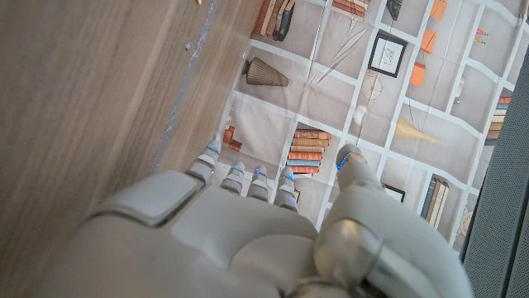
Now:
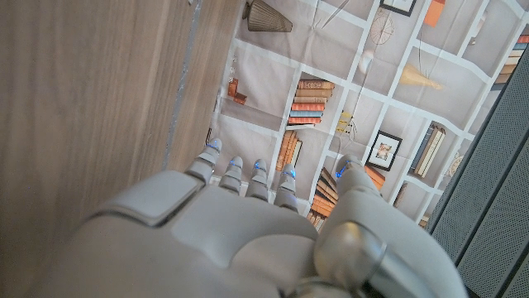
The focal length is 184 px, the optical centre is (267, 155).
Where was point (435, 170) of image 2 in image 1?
[445, 228]
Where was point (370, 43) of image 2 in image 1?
[363, 98]
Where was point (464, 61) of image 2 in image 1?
[453, 118]
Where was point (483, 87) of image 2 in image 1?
[477, 142]
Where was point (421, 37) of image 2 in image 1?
[409, 95]
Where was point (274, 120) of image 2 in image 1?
[270, 168]
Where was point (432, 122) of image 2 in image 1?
[433, 175]
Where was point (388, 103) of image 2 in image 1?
[386, 155]
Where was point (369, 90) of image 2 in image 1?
[365, 141]
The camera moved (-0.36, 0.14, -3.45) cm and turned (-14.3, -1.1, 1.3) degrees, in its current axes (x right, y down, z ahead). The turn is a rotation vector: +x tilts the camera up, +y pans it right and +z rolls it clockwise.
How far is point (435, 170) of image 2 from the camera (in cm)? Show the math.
Same point in image 1: (445, 228)
Lens distortion: small, but non-square pixels can throw off triangulation
Depth by eye ≈ 65.0 cm
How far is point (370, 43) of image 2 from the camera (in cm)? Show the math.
Same point in image 1: (363, 98)
Lens distortion: small, but non-square pixels can throw off triangulation
Depth by eye ≈ 52.3 cm
